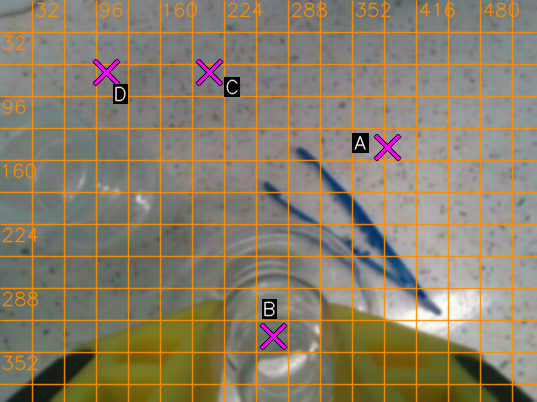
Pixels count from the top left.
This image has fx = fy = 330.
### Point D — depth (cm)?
17.0 cm.

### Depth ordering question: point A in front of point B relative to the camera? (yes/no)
No.

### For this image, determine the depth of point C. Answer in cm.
17.4 cm.

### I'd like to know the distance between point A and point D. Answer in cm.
15.4 cm.

